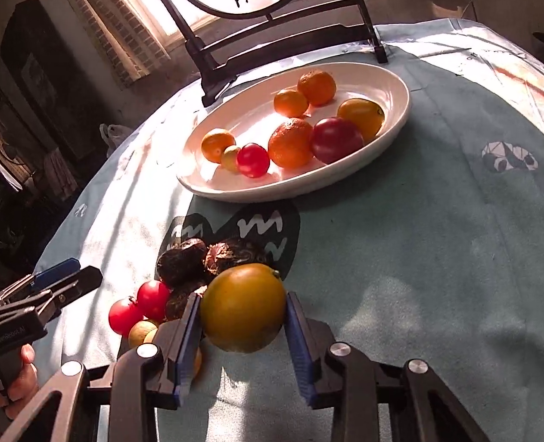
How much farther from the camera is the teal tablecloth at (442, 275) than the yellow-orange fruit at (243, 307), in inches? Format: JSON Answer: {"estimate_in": 0.8}
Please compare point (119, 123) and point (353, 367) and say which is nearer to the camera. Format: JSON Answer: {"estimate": "point (353, 367)"}
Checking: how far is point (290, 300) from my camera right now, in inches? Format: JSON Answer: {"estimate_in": 4.4}
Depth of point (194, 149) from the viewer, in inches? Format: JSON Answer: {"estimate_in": 11.8}
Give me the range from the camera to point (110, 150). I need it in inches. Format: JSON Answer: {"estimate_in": 44.8}
